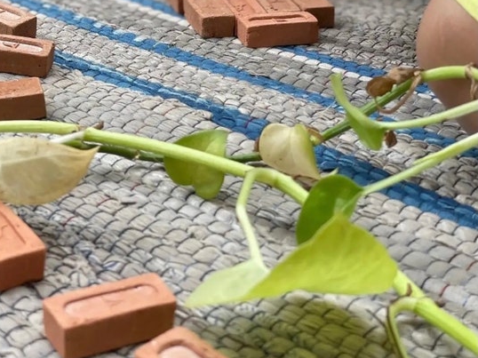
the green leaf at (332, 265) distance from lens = 17.3 inches.
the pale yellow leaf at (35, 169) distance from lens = 19.6 inches.
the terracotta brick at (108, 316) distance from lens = 18.1 inches.
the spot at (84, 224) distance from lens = 20.9 inches.
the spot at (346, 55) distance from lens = 27.7 inches.
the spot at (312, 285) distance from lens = 17.4 inches.
